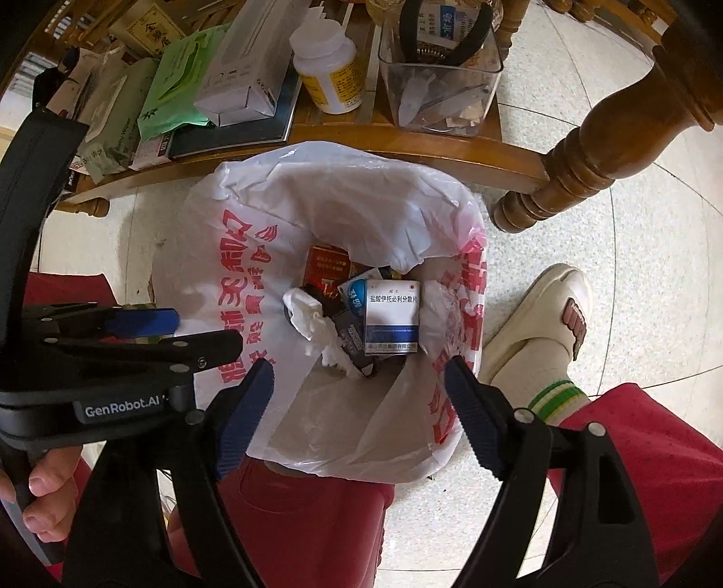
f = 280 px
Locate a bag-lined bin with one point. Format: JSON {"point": [316, 306]}
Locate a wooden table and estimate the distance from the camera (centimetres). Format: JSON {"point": [406, 149], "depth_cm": 20.8}
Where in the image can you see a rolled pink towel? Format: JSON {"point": null}
